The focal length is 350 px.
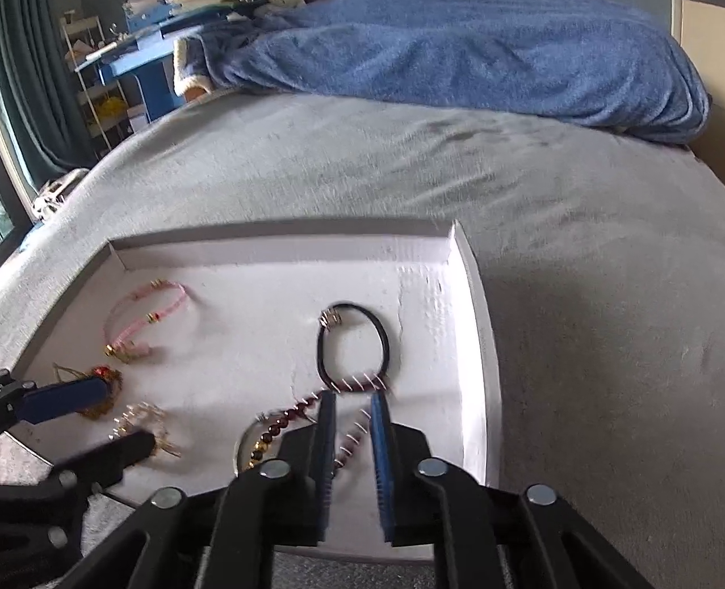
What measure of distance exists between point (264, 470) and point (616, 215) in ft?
1.301

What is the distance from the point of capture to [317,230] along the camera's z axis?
0.757 ft

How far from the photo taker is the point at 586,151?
444mm

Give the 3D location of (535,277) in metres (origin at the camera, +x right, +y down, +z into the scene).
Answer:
(0.125, -0.014, 0.232)

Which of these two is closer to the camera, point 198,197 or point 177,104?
point 198,197

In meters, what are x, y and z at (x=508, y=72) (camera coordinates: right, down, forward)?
(0.320, -0.487, 0.599)

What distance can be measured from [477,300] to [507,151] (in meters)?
0.342

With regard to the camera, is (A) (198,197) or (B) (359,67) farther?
(B) (359,67)

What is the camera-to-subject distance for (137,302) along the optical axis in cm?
23.6

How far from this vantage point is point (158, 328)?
213 millimetres

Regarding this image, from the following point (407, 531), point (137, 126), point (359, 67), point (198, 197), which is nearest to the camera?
point (407, 531)

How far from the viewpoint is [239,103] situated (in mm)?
715

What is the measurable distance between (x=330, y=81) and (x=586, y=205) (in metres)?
0.654

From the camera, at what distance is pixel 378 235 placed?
0.228 m

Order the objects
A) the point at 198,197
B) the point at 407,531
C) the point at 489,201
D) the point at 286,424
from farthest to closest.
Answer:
the point at 198,197 → the point at 489,201 → the point at 286,424 → the point at 407,531

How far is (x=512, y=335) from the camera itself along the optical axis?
195mm

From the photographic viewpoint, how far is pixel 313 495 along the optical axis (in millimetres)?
70

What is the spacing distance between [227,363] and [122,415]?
3.02 inches

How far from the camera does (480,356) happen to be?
14.8 cm

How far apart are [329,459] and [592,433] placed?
144mm

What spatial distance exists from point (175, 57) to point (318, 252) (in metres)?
0.877

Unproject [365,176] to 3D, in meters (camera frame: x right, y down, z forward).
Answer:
(0.004, -0.127, 0.360)

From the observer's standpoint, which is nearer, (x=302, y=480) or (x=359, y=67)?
(x=302, y=480)
